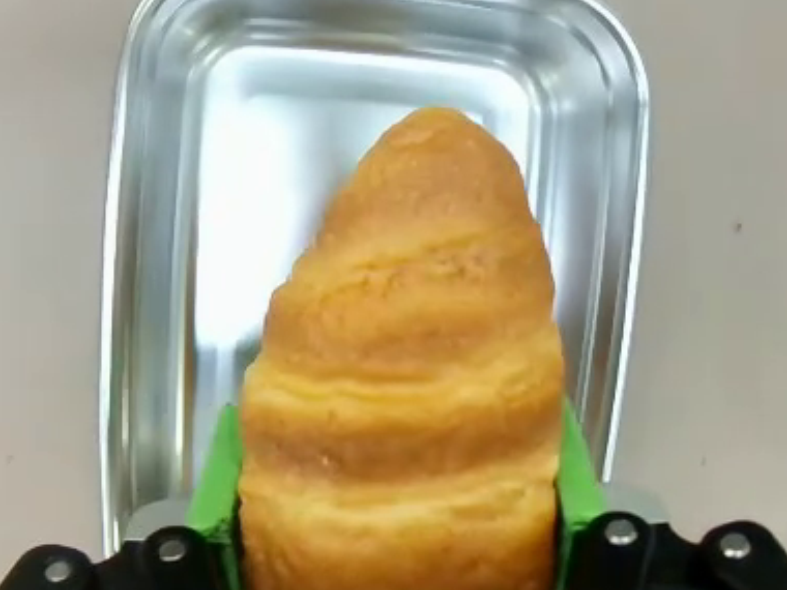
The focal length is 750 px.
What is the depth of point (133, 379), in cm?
17.7
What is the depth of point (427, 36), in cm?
20.4
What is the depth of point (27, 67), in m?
0.206
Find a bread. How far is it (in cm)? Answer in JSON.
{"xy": [406, 377], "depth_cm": 10.6}
